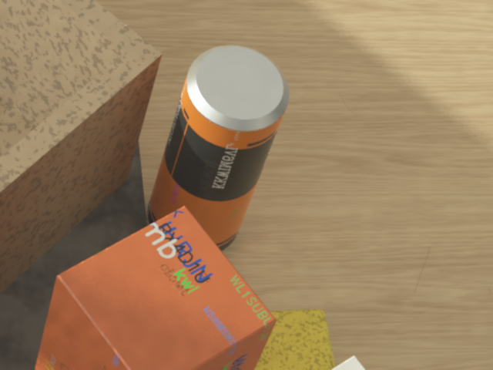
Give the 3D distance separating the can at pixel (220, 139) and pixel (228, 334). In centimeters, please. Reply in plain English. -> I'd say 15.4cm.
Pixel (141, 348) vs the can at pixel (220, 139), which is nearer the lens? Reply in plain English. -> Going with pixel (141, 348).
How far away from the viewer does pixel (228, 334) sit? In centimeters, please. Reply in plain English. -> That's 77.9cm.
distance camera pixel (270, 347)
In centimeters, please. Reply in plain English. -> That's 93.9cm.
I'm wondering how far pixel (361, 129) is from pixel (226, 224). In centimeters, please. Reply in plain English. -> About 14.0cm, straight-line.
